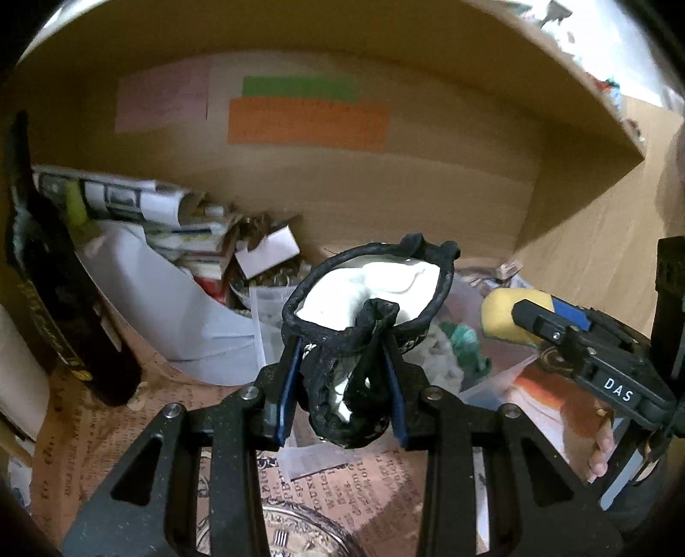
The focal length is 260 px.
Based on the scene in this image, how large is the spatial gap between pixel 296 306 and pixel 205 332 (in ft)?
0.605

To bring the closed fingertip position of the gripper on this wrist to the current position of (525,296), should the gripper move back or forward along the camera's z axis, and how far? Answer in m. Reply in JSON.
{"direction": "forward", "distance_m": 0.029}

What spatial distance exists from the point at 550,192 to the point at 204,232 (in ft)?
1.749

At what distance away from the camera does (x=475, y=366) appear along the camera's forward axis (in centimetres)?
23.3

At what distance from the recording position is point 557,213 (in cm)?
33.5

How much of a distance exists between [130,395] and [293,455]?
200 mm

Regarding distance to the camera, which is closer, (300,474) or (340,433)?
(340,433)

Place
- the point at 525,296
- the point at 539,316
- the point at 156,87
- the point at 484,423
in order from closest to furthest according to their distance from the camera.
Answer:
the point at 484,423 → the point at 539,316 → the point at 525,296 → the point at 156,87

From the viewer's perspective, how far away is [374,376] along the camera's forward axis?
95 millimetres

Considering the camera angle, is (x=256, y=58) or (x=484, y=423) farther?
(x=256, y=58)

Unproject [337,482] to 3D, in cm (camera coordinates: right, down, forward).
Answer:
(-0.4, 16.4, 16.4)

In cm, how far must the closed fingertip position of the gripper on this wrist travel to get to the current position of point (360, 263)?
5.2

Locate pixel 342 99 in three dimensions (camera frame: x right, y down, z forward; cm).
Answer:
(0.1, -22.0, 27.3)

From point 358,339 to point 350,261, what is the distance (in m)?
0.064

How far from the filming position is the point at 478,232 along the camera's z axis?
1.382ft

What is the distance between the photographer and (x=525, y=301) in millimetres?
144

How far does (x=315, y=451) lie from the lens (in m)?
0.124

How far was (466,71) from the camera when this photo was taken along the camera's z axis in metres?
0.206

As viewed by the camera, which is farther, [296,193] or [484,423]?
[296,193]

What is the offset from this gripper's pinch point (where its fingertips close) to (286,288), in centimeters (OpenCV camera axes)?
(-5.4, -2.3, 11.9)

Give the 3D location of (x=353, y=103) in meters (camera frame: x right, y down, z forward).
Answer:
(0.014, -0.216, 0.278)

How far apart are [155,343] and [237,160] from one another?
235 millimetres

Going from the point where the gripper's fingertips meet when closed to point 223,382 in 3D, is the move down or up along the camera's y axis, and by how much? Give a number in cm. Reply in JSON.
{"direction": "down", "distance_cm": 6.5}

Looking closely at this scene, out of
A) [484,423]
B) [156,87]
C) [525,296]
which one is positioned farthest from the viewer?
[156,87]

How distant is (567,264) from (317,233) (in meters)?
0.419

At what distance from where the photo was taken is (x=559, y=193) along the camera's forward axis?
32.3cm

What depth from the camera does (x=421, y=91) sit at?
27.6 cm
